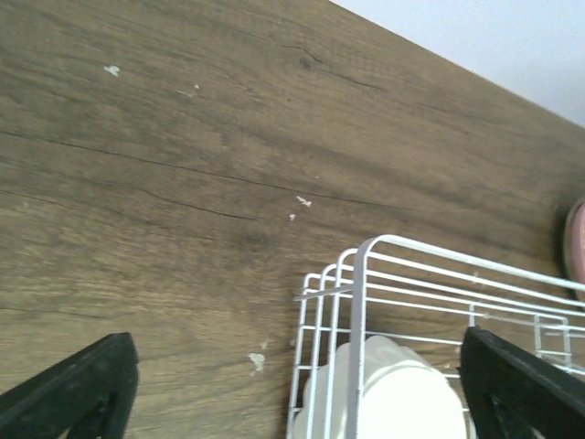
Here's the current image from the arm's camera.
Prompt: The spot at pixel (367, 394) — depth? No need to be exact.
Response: approximately 24 cm

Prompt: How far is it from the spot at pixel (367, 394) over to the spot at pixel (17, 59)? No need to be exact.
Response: approximately 33 cm

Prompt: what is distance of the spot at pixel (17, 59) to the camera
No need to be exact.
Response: approximately 24 cm

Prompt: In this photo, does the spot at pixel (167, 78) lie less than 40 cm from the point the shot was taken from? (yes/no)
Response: yes

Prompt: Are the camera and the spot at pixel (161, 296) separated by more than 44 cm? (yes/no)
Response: no

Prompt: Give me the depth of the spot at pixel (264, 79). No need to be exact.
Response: approximately 33 cm

